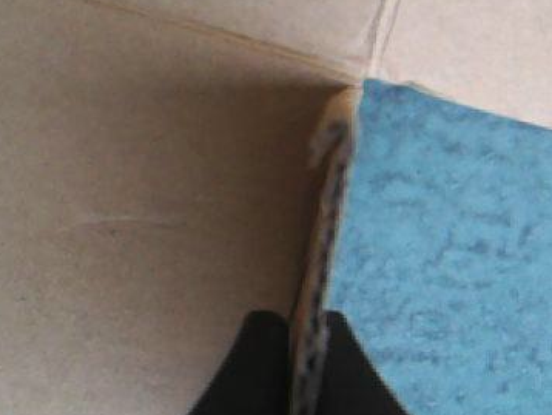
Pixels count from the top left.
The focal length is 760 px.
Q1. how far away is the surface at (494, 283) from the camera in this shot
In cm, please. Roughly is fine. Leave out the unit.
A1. 19

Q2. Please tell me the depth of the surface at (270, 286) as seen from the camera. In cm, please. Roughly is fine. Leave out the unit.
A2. 18

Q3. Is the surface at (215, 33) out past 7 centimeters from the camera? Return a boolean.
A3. True

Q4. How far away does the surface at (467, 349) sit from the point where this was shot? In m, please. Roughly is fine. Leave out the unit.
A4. 0.20

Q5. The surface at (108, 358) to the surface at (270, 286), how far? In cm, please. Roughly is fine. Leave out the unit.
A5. 4

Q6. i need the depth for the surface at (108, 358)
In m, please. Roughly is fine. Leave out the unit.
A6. 0.18

